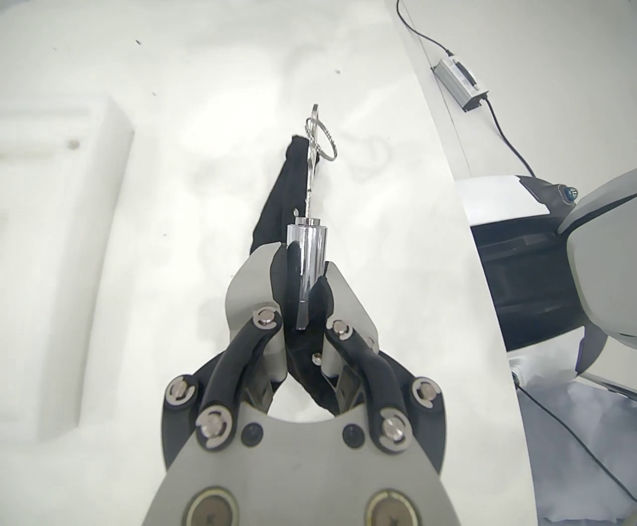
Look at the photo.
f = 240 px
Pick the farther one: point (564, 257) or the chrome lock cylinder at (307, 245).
point (564, 257)

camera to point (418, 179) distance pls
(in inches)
11.1 in

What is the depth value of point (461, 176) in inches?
40.6 in

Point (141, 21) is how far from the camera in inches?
11.0 in

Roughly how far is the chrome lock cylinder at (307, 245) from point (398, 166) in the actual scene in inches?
9.0 in

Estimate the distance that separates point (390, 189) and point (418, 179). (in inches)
1.6 in

